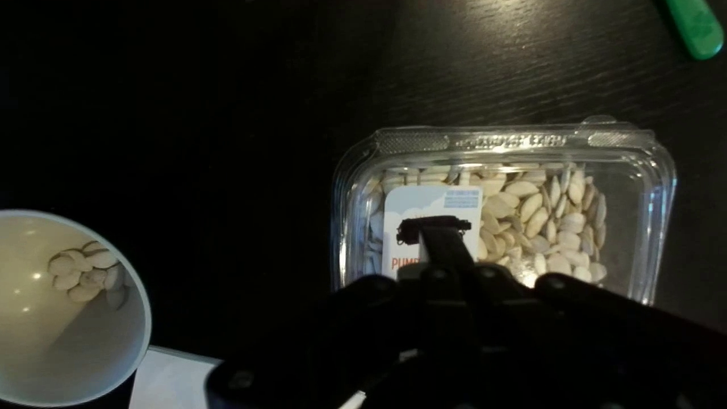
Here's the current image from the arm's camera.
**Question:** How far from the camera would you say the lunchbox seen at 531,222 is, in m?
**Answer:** 0.251 m

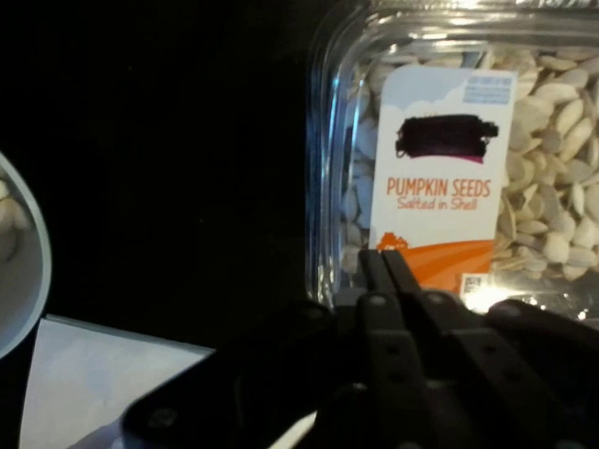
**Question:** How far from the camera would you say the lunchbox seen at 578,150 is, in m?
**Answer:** 0.205 m

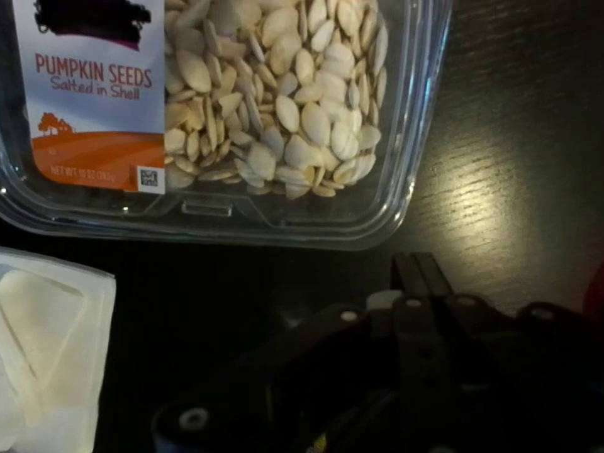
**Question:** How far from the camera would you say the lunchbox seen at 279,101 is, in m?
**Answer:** 0.207 m

